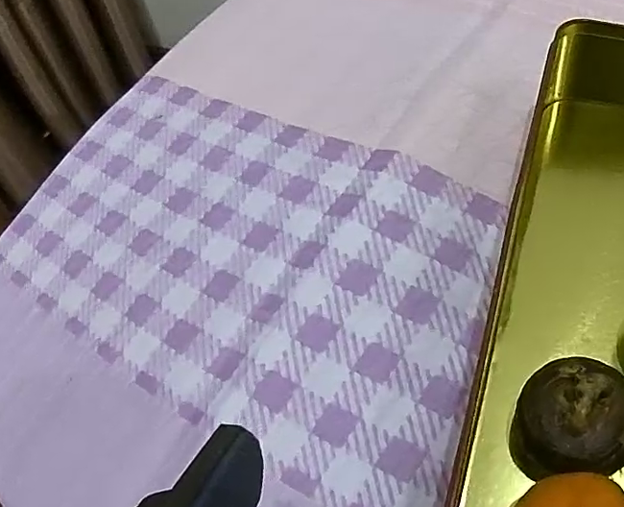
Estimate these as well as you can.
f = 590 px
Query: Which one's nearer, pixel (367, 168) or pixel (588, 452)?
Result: pixel (588, 452)
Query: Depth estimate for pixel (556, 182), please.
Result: about 227 mm
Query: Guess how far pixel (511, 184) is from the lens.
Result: about 232 mm
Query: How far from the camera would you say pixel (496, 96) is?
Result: about 263 mm
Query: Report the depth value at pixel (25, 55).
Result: about 884 mm
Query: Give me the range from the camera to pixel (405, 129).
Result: about 262 mm
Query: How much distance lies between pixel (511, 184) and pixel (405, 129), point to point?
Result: about 57 mm
